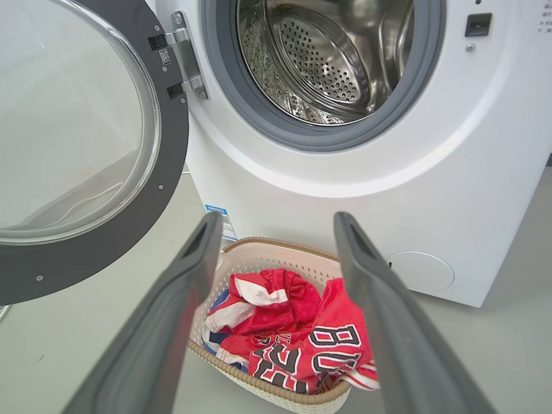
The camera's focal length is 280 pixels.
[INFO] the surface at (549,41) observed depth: 257 millimeters
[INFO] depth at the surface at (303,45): 737 millimeters
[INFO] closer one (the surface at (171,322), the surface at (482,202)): The surface at (171,322)
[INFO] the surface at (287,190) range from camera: 539 millimeters
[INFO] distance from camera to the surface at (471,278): 478 millimeters
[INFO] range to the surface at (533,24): 255 millimeters
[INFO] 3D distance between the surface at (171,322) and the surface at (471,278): 550 millimeters
